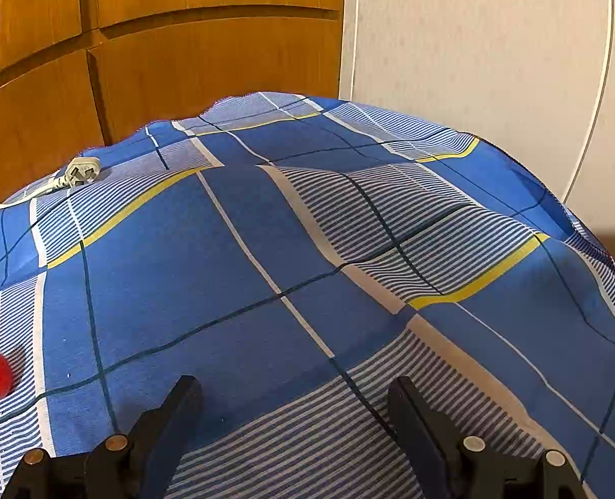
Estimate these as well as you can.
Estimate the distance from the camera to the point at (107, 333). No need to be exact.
13cm
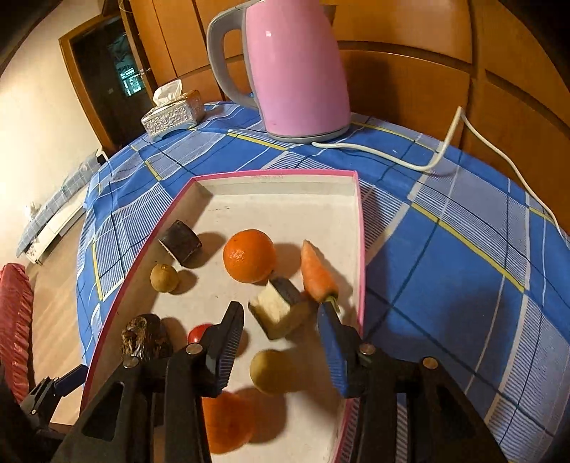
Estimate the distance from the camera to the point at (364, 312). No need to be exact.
14cm
